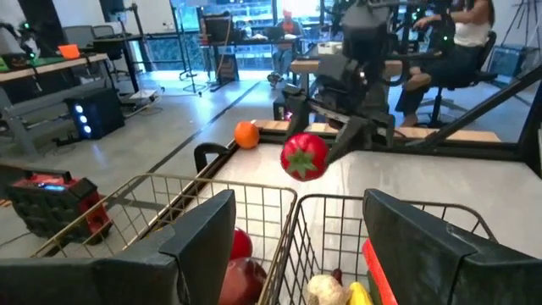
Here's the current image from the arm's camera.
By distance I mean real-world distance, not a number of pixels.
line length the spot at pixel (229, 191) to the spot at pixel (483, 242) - 8 centimetres.
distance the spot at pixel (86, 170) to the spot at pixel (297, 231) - 255 centimetres.
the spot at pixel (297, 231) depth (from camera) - 49 centimetres.
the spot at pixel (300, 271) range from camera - 42 centimetres.
